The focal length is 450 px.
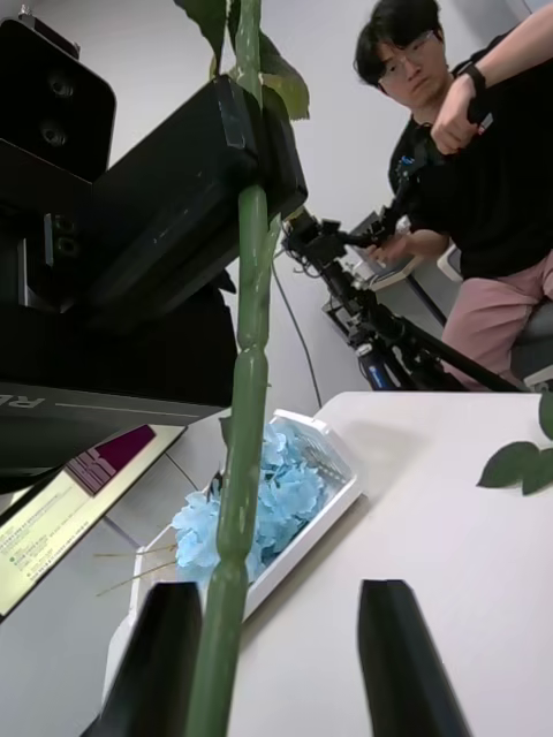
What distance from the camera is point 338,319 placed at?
2661 mm

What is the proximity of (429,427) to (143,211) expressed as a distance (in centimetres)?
63.7

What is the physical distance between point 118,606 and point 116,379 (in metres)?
2.617

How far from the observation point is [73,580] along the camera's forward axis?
2.243m

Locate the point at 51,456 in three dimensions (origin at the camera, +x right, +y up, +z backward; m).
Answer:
(-0.071, -0.028, -0.146)

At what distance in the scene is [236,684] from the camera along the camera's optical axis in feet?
1.721

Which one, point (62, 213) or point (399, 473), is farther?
point (399, 473)

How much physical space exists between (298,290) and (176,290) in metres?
2.586

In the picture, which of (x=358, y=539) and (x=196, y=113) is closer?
(x=196, y=113)

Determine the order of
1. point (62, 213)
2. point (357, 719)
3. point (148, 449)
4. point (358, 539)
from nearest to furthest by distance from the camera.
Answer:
point (62, 213) < point (357, 719) < point (358, 539) < point (148, 449)

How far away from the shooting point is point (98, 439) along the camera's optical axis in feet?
0.479

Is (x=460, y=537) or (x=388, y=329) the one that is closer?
(x=460, y=537)

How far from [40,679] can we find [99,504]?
3.280 feet

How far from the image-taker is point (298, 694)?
446 millimetres

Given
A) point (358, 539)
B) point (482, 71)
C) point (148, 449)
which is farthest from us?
point (148, 449)

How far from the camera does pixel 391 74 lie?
1.063 meters

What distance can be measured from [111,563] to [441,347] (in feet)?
6.611

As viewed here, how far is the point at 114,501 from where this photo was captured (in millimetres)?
2087

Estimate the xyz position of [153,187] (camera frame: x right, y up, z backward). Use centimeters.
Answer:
(-2.4, 3.8, -9.3)

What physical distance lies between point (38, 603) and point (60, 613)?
11.6 centimetres

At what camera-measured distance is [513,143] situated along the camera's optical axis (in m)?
1.120

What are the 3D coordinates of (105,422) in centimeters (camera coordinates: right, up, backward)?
(-4.8, -1.5, -13.1)

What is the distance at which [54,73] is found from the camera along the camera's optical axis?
0.153 m
